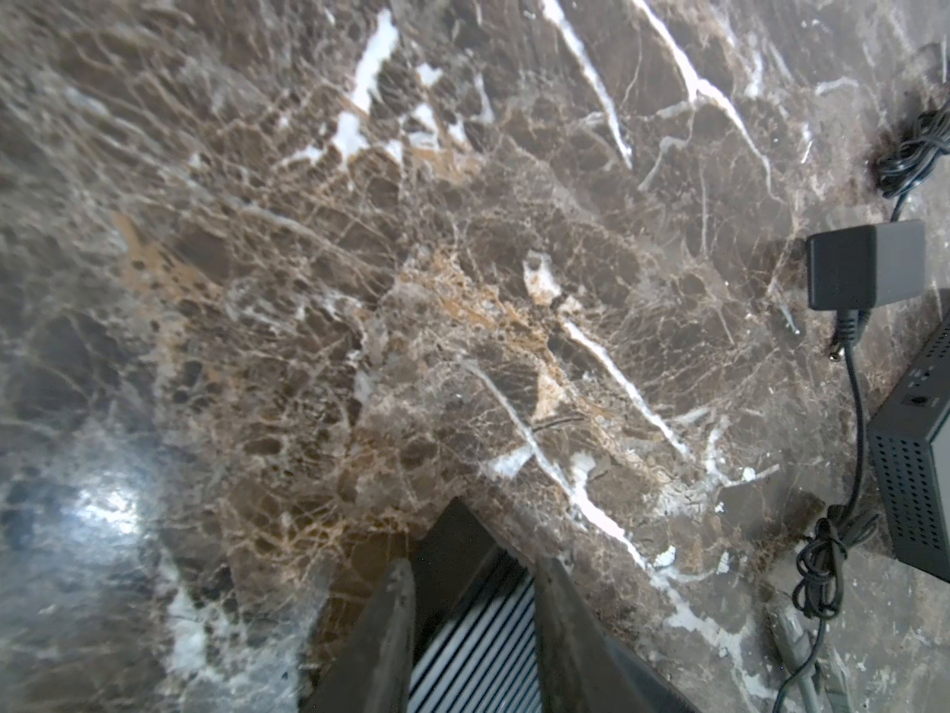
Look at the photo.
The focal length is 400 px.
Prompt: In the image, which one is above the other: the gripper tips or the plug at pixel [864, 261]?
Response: the plug at pixel [864, 261]

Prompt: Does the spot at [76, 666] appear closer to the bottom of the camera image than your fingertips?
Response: yes

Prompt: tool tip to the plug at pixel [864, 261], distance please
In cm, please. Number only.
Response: 21.1

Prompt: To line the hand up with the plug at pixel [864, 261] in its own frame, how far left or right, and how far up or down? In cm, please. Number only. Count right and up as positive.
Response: [17.4, 4.4]

